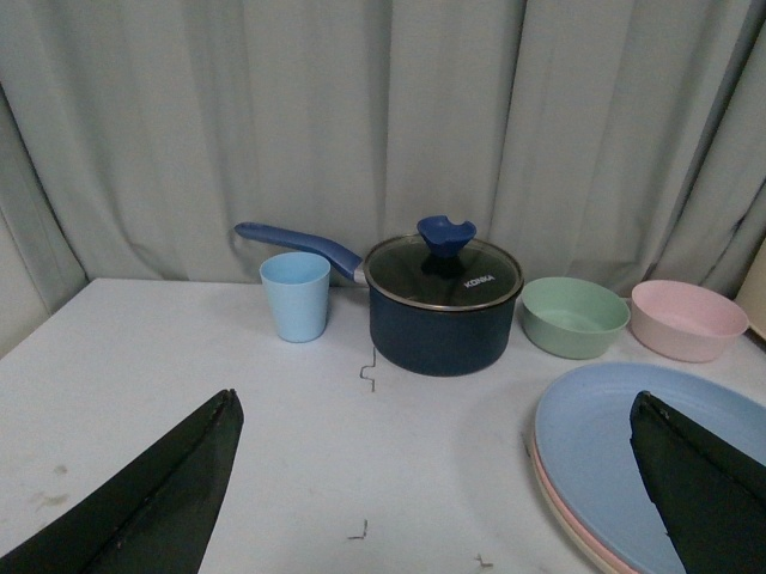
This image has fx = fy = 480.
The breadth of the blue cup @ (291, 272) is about 6 centimeters.
